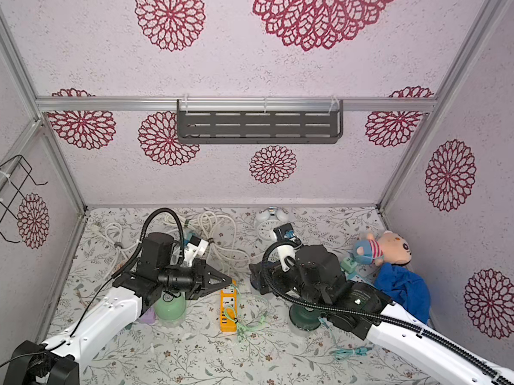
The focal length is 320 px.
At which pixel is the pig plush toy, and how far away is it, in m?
(391, 249), 1.014 m
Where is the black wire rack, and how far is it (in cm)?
(1, 209), 77.5 cm
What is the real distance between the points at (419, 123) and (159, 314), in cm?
100.0
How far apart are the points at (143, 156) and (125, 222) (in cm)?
25.5
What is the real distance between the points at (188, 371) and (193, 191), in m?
0.67
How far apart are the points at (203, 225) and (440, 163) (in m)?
0.77
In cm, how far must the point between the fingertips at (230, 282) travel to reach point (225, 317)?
18.5
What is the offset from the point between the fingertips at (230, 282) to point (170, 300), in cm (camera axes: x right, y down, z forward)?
-15.8, 6.3, 9.9
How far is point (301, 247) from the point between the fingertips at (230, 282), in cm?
21.5
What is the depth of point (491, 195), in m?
0.80
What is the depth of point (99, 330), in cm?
50.2
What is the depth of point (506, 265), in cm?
75.4
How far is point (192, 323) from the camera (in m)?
0.94
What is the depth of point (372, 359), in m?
0.87
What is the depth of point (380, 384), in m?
0.83
